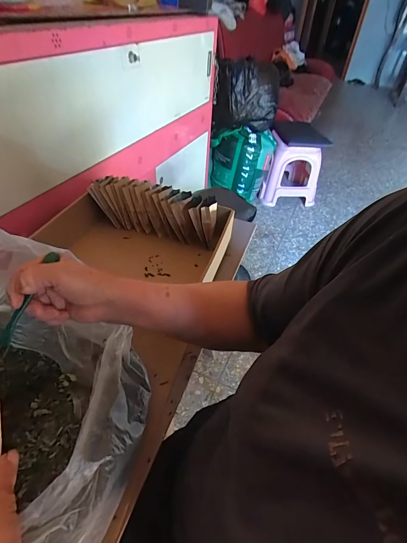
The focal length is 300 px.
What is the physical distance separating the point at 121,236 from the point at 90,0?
2.816ft

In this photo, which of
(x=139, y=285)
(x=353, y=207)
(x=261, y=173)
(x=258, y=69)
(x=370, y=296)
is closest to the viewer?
(x=370, y=296)

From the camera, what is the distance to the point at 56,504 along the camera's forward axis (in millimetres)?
257

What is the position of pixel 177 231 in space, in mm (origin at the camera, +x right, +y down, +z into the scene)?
(-55, -85, 640)

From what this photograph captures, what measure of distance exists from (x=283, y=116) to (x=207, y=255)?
1656mm

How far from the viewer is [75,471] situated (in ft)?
0.862

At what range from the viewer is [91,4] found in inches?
37.95

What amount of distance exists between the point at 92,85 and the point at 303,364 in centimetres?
89.5

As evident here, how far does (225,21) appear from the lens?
2142 mm

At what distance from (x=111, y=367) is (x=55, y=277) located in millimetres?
119

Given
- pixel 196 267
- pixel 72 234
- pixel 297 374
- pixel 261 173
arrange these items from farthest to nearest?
pixel 261 173 > pixel 72 234 > pixel 196 267 > pixel 297 374

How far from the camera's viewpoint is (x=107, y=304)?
33.6cm

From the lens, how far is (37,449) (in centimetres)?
28.7

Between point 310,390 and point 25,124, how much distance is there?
838 mm

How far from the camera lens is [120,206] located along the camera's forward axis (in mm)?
671

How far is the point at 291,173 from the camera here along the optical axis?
6.849 ft

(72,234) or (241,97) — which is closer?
(72,234)

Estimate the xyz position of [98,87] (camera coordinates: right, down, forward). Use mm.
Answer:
(-288, -507, 829)

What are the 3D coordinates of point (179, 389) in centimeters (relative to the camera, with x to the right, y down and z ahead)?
(-3.5, 17.3, 44.0)

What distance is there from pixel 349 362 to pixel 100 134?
105.4 cm

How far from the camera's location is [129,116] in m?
1.046

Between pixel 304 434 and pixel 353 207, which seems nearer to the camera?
pixel 304 434

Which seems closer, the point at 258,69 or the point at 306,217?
the point at 258,69
